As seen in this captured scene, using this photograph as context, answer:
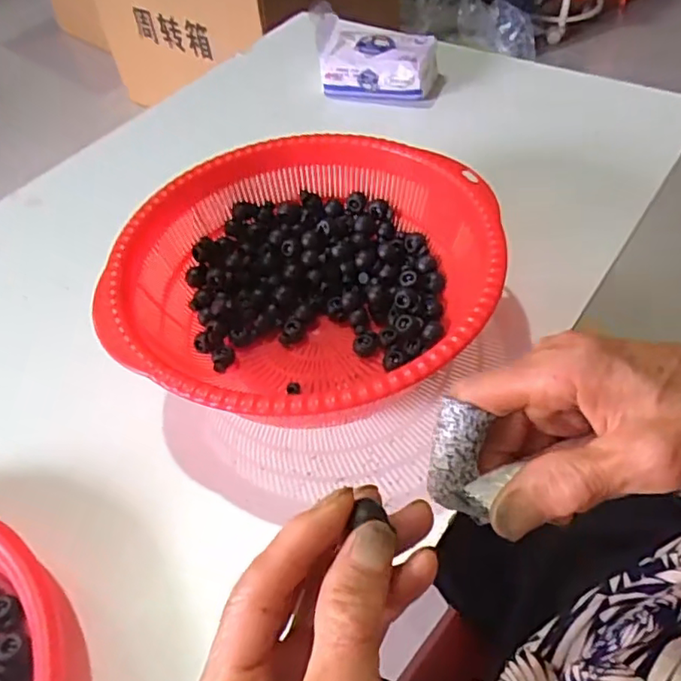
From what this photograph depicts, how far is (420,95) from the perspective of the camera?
621mm

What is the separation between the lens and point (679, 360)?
0.707 feet

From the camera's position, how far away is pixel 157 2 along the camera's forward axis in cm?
135.5

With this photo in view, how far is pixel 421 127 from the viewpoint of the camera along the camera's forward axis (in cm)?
64.9

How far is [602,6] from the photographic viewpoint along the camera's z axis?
1.89 metres

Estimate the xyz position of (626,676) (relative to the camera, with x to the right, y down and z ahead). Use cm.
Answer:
(12.9, 15.1, 27.0)

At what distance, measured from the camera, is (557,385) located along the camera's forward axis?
21.8 centimetres

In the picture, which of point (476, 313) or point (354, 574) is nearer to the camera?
point (354, 574)

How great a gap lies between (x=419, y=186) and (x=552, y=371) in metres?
0.24

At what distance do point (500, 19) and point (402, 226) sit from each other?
148.9 centimetres

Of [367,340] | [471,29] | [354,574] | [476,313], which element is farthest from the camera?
[471,29]

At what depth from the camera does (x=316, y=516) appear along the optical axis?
0.20 metres

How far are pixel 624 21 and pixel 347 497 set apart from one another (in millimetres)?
2139

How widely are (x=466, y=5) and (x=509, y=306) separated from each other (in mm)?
1669

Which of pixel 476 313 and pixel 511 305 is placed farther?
pixel 511 305

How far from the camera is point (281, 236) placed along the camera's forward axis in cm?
43.5

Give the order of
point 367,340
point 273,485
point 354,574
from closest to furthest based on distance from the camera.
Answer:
point 354,574 < point 273,485 < point 367,340

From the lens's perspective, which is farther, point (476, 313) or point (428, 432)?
point (428, 432)

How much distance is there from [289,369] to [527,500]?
8.77 inches

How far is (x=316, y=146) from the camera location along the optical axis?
1.446 ft

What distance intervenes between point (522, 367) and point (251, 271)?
250 millimetres

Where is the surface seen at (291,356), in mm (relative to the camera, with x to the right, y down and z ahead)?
(-34, 11, 416)

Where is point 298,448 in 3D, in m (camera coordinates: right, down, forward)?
(-0.027, 0.067, 0.376)
